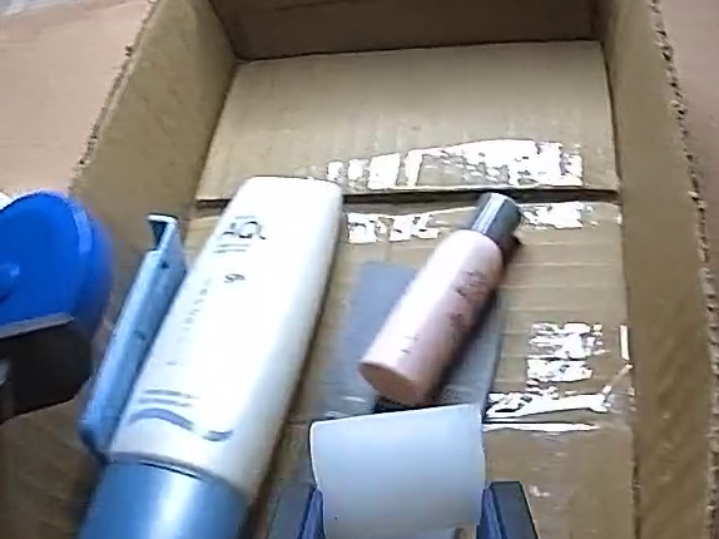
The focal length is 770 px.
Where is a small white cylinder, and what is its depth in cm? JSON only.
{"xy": [395, 470], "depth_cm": 12.3}
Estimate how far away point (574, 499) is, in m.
0.200
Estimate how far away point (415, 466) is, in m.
0.123
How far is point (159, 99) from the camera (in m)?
0.260
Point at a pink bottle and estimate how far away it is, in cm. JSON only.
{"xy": [439, 315], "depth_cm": 21.9}
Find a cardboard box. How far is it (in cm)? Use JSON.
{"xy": [683, 188], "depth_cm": 18.1}
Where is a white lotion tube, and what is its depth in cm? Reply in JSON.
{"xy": [244, 341], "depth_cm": 21.5}
